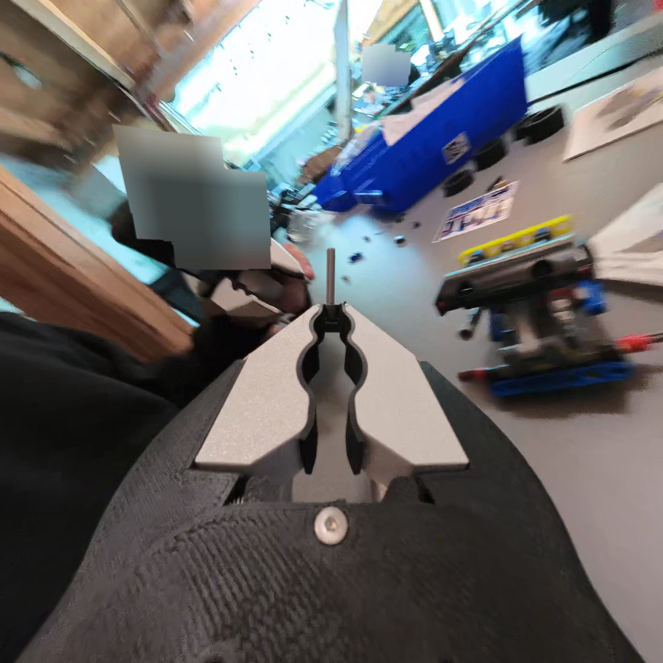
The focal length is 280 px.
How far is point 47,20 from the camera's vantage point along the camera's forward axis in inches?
97.61

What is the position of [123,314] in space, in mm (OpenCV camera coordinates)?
(-524, -42, 700)

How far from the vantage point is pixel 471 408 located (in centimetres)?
7.7

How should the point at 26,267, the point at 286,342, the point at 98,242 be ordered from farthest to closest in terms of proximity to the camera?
the point at 98,242 > the point at 26,267 > the point at 286,342

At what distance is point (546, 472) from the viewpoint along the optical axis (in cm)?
12.6

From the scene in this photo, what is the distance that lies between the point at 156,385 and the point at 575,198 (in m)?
0.500

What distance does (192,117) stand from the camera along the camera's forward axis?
476.3 centimetres

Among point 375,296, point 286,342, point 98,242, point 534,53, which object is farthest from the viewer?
point 534,53

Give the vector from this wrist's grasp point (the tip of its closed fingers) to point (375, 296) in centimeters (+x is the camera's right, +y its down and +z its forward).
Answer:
(5.5, -2.9, 19.2)

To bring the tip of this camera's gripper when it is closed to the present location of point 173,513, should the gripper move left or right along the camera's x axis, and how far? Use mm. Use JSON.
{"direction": "left", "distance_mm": 31}

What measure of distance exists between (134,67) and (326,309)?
5.868 m

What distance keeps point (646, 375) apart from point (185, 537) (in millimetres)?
188

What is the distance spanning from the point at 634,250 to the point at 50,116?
19.459 feet

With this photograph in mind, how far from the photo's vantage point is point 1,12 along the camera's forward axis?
2.445 m

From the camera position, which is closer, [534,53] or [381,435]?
[381,435]

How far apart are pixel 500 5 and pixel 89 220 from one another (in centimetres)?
691.0

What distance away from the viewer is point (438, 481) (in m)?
0.060

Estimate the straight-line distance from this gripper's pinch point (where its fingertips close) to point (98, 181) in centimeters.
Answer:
579.8

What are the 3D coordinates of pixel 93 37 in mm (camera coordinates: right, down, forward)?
(-2746, -3395, 3208)

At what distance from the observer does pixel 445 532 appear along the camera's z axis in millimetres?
49

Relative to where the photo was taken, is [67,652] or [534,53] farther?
[534,53]

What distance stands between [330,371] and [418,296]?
119 mm

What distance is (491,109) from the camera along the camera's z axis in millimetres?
453

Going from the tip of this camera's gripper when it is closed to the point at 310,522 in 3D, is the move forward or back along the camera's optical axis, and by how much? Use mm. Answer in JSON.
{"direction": "back", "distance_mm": 102}

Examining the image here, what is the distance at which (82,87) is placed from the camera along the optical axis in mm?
3636

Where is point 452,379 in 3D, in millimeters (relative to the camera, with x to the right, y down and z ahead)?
(83, 33, 191)

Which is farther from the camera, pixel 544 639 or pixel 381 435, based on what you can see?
pixel 381 435
